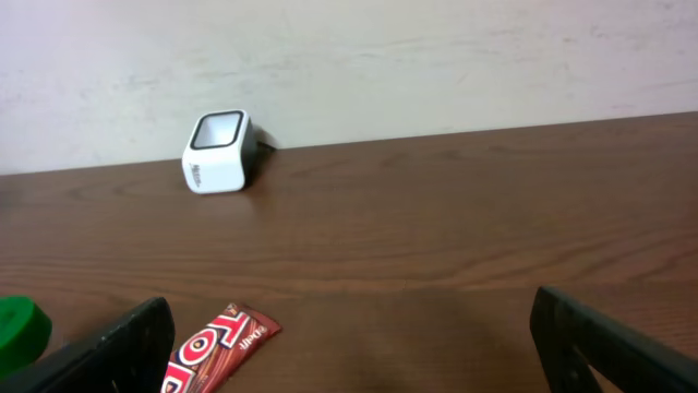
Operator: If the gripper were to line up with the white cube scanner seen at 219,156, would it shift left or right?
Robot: left
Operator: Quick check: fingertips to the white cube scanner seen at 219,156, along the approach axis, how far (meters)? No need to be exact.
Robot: 0.38 m
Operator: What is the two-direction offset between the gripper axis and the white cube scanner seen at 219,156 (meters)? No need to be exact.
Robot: 0.17 m left; 0.08 m down
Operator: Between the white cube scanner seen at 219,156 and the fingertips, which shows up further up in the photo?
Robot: the white cube scanner seen at 219,156
